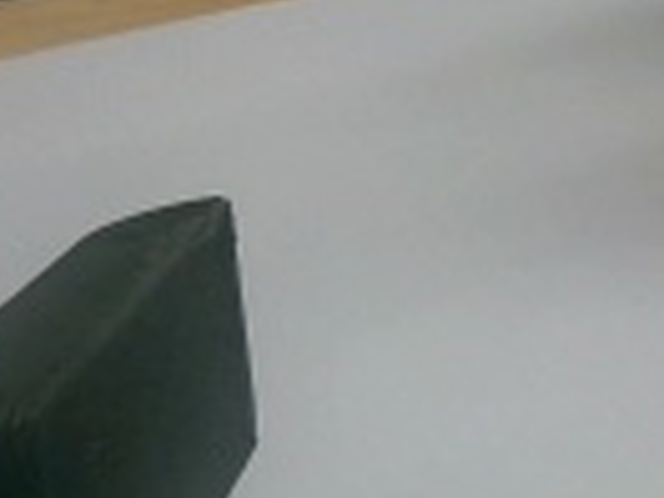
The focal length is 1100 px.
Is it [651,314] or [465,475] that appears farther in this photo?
[651,314]

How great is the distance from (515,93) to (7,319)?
38.0cm

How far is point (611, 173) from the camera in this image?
405mm

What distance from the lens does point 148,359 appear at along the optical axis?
8.6 centimetres

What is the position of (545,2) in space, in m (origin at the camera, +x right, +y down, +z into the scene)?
(0.100, -0.115, 0.508)

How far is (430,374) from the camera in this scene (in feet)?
1.062

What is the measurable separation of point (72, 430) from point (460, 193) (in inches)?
12.77

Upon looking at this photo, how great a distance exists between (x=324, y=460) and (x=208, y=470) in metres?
0.206

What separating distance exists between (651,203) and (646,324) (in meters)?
0.066

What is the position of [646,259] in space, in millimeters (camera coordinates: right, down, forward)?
(109, 3, 368)

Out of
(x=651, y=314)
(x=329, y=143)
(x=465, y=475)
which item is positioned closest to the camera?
(x=465, y=475)

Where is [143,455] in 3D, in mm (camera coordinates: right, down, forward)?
(-13, 15, 85)

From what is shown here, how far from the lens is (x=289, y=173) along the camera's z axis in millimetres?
396

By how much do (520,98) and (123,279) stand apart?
0.371 metres

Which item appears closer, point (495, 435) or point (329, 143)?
point (495, 435)

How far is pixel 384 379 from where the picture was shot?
321mm

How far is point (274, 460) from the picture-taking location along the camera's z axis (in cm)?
29.8

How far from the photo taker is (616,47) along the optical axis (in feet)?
1.573

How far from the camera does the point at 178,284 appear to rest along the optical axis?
92 millimetres

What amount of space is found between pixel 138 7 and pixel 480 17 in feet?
0.474

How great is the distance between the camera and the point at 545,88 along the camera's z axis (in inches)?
17.73

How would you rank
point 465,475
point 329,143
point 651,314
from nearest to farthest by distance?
1. point 465,475
2. point 651,314
3. point 329,143
